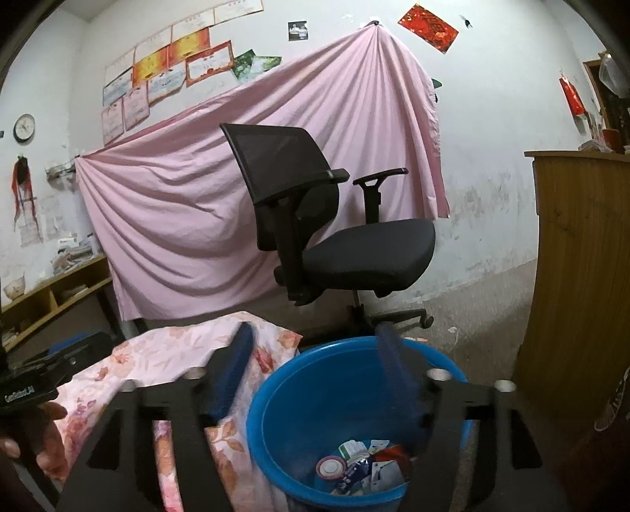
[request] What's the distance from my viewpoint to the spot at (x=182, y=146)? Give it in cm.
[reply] ~92.8 centimetres
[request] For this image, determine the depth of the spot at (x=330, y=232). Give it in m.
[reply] ~1.049 metres
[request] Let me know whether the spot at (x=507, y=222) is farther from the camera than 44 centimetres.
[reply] yes
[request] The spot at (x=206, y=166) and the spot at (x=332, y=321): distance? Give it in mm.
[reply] ~976 millimetres
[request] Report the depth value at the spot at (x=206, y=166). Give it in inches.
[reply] ~37.4 inches
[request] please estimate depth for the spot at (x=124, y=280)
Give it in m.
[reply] ~1.027 metres
